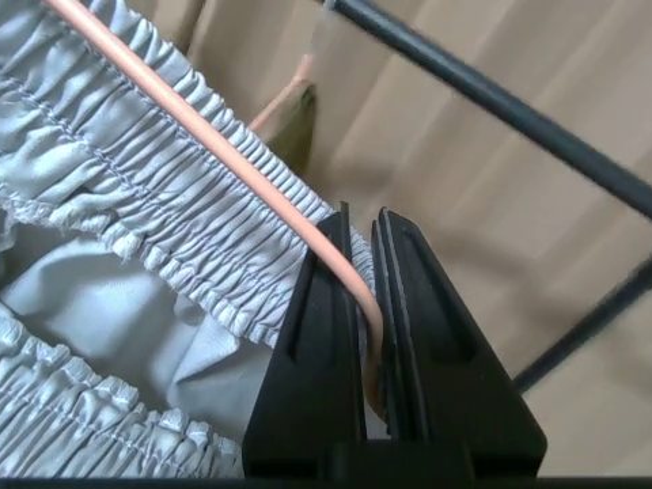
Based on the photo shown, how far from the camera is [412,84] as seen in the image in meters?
0.570

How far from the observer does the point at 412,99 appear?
0.579m

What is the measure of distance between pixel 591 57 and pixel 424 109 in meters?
0.198

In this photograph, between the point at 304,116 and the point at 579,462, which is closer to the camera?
the point at 304,116

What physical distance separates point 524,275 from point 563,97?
10.46 inches

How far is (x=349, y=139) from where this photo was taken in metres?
0.627

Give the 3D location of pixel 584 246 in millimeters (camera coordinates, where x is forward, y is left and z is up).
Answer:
(625, -369, -3)

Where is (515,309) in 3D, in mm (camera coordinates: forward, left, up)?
(705, -304, -104)

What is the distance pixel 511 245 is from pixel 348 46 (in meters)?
0.363

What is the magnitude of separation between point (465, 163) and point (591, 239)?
0.212 meters

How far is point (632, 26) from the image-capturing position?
48.5cm

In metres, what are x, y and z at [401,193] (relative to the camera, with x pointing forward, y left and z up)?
(0.650, -0.110, 0.075)

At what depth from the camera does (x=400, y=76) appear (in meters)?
0.567

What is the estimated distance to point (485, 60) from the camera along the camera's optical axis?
1.751 ft

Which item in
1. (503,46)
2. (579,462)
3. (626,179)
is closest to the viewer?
(626,179)

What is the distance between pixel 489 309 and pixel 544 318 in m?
0.085

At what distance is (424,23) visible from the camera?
53.1cm

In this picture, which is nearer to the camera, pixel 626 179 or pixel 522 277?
pixel 626 179

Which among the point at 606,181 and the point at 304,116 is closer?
the point at 606,181

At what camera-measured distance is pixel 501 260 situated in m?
0.665

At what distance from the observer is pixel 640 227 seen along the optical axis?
59.5cm

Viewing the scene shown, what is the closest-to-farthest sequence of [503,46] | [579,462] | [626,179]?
1. [626,179]
2. [503,46]
3. [579,462]
